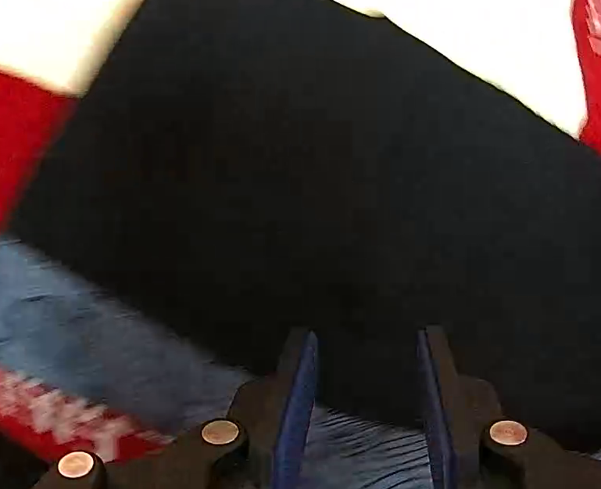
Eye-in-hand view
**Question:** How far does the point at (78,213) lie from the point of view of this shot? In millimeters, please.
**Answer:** 146 mm

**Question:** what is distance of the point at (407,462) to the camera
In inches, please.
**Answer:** 5.7 in

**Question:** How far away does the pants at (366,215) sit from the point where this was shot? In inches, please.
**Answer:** 6.3 in

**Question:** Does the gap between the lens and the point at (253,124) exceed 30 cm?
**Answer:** No

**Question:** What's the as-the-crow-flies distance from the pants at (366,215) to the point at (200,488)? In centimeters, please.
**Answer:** 11.1 cm

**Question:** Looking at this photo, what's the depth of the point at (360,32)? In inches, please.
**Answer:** 6.7 in

